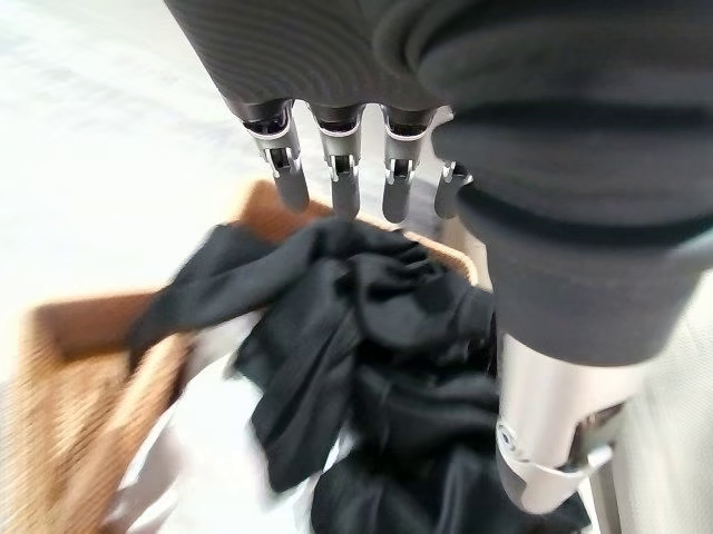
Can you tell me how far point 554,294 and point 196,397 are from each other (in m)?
0.27

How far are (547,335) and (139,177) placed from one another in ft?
2.16

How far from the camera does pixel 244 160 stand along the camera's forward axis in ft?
2.17

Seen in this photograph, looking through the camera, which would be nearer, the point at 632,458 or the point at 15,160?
the point at 632,458

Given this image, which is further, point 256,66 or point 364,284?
point 364,284

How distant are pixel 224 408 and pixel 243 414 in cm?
1.4

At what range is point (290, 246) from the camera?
326mm

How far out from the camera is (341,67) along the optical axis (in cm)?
7.5

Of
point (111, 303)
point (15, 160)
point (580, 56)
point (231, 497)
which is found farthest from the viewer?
point (15, 160)

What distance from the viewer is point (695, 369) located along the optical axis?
28.7cm

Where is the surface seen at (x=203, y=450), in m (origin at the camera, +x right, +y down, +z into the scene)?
(-0.114, 0.115, 0.242)

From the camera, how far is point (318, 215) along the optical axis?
0.38m

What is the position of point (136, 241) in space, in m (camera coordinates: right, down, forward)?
(-0.331, -0.064, 0.498)

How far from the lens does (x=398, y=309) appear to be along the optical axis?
1.007 feet

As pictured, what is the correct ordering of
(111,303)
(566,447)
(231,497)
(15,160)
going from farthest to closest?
1. (15,160)
2. (111,303)
3. (231,497)
4. (566,447)

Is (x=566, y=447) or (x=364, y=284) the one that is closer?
(x=566, y=447)

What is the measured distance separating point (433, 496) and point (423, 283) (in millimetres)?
172

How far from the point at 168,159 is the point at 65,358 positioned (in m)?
0.39

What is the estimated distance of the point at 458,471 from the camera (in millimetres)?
246

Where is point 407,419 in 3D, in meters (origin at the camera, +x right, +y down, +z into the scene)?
(0.032, 0.103, 0.264)

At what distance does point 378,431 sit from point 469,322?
0.12m

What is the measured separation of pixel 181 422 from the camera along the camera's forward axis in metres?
0.25

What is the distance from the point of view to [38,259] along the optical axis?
1.427 feet
